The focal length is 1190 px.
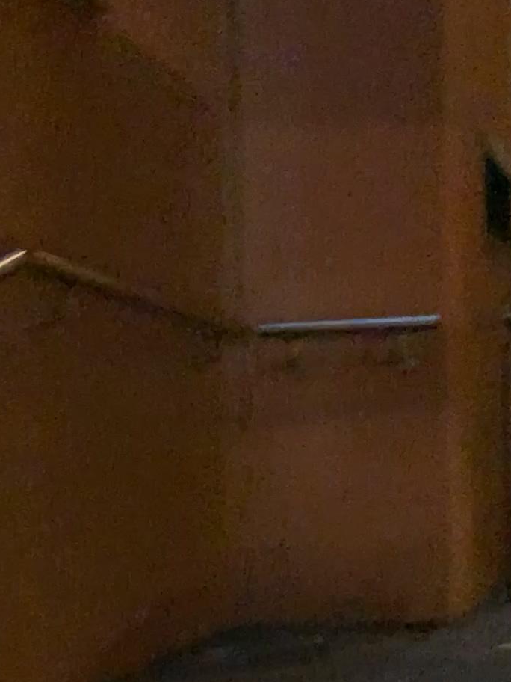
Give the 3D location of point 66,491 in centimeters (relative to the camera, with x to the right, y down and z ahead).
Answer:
(-38, 31, 243)

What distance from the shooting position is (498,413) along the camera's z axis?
11.2 feet

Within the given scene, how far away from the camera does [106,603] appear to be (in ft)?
8.39

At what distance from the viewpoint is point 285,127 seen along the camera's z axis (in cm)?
341

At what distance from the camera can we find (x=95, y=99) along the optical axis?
8.74ft

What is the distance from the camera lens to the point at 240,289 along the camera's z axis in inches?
132

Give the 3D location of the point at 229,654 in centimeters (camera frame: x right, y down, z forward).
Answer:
(-6, 75, 280)

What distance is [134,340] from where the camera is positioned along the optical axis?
2.76 metres

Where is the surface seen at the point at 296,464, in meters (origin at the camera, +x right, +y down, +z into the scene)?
(0.11, 0.34, 3.32)

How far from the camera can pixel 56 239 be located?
97.4 inches

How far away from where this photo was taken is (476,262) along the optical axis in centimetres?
331

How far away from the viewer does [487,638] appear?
2.86 m
